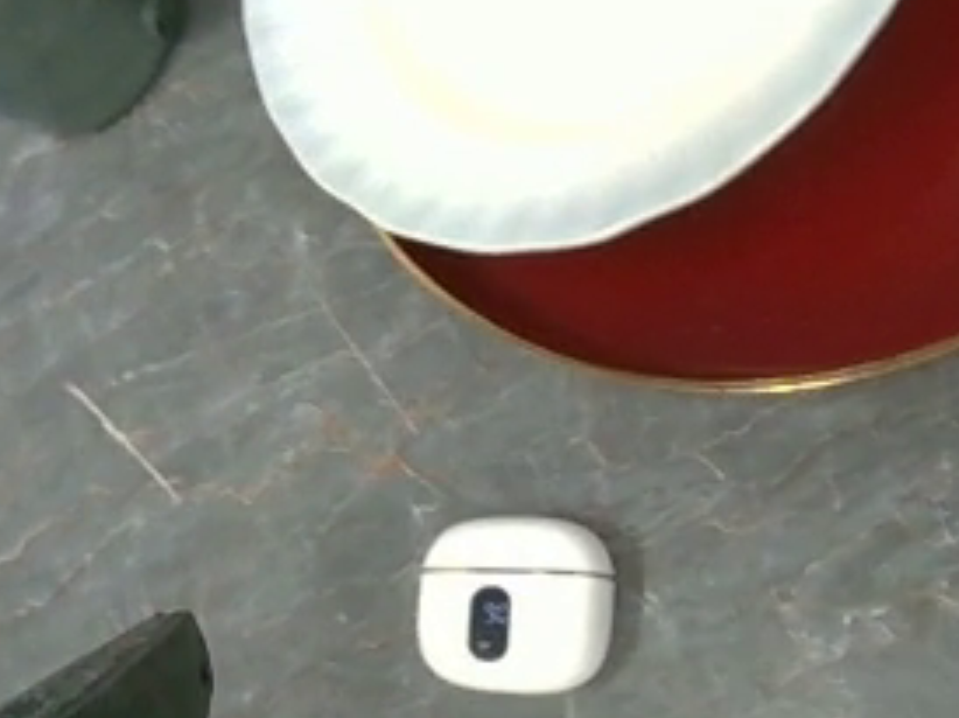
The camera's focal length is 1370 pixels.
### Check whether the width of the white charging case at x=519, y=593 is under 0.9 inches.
no

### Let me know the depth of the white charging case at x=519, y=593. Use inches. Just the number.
13.5

